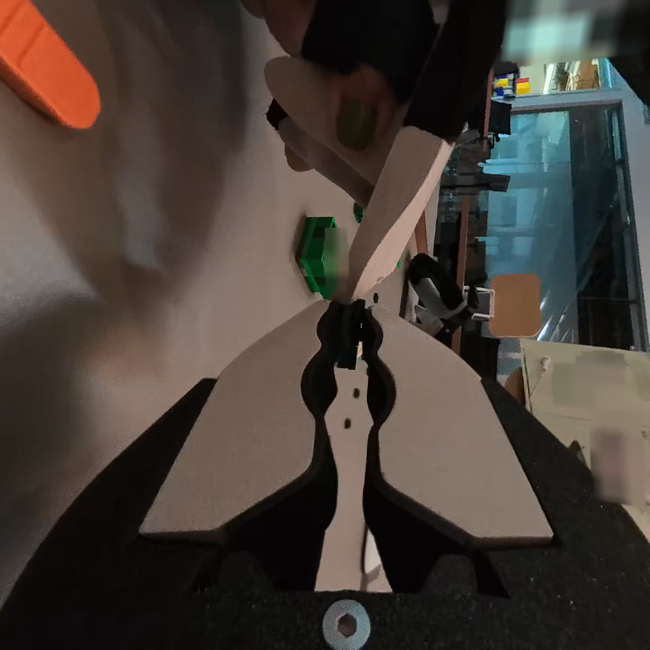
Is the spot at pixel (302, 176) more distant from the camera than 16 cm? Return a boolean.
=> true
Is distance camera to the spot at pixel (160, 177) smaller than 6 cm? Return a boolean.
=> false
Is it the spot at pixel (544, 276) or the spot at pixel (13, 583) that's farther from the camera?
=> I think the spot at pixel (544, 276).
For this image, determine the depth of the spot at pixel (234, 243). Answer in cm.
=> 17.5 cm or so.
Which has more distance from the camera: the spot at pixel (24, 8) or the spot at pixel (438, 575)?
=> The spot at pixel (24, 8), I'd say.
